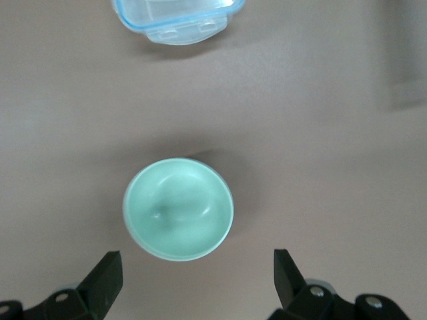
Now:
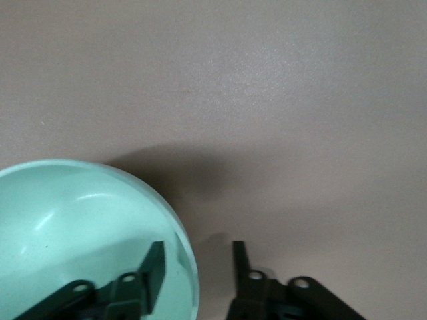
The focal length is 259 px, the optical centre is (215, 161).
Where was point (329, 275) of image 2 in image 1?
[293, 215]
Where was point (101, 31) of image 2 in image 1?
[190, 94]
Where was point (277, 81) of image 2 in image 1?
[272, 121]
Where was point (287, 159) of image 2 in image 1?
[275, 158]
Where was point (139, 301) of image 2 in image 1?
on the gripper
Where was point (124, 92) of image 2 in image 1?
[199, 123]
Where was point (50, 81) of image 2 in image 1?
[164, 116]
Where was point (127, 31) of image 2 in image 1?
[203, 94]
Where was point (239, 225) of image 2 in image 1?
[250, 188]
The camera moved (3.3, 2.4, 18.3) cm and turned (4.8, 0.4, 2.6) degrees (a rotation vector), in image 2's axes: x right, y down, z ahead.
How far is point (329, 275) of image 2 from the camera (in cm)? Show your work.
Same point in image 1: (293, 215)
Lens distortion: small
Without the rotation = (293, 215) rotated by (-4.8, -0.4, -2.6) degrees = (296, 234)
Disparity in y = 234 - 275 = -41 px
Pixels from centre = 234 - 161 = 73 px
Depth = (focal length × move down - pixels from centre × move ahead) / disparity = (259 × 2.4 - 73 × 18.3) / (-41) = (621.6 - 1335.9) / (-41) = -714.3 / (-41) = 17.4 cm
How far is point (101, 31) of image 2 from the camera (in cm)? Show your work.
Same point in image 1: (190, 94)
Lens distortion: small
Without the rotation = (190, 94) rotated by (-4.8, -0.4, -2.6) degrees = (186, 118)
Disparity in y = 118 - 31 = 87 px
Pixels from centre = 118 - 161 = -43 px
Depth = (focal length × move down - pixels from centre × move ahead) / disparity = (259 × 2.4 - (-43) × 18.3) / 87 = (621.6 - (-786.9)) / 87 = 1408.5 / 87 = 16.2 cm
